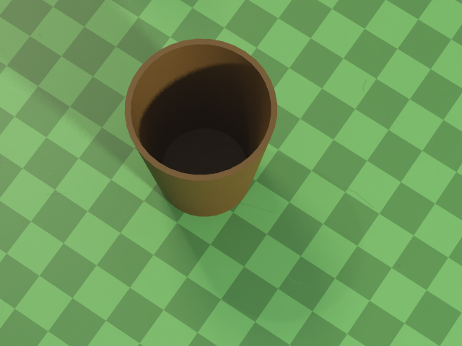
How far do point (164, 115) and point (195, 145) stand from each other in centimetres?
3.7

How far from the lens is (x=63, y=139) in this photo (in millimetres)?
879

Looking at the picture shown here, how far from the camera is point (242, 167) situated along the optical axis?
0.775 meters

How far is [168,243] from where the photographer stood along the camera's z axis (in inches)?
33.82

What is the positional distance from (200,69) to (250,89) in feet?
0.091

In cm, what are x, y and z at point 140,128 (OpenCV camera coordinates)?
(-4.5, -2.2, 80.9)

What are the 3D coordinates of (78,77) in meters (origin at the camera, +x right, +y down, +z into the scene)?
(-0.084, -0.053, 0.891)

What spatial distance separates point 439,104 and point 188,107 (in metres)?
0.141

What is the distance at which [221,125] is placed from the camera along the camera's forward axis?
0.869 meters

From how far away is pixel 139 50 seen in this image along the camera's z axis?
2.939ft

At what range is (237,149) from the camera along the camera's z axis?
0.872 metres

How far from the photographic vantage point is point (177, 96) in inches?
32.93

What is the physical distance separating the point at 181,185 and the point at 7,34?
17.0 cm

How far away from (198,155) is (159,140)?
0.028m

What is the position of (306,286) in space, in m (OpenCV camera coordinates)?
(0.040, 0.060, 0.851)

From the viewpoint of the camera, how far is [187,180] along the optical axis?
30.51 inches

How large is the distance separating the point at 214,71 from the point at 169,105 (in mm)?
36

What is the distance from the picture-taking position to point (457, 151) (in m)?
0.875
